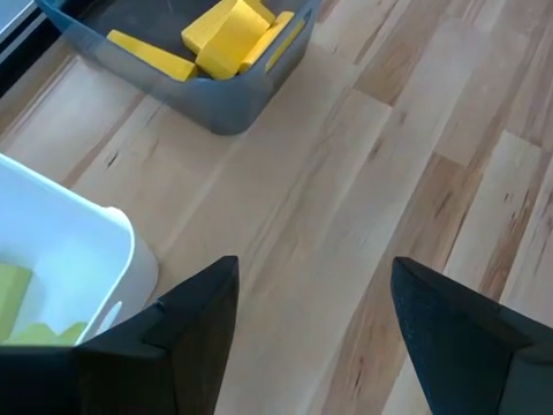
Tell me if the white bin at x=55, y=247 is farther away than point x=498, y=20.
No.
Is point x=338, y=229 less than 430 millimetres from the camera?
Yes.
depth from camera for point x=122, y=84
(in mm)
About 303 millimetres from the camera.
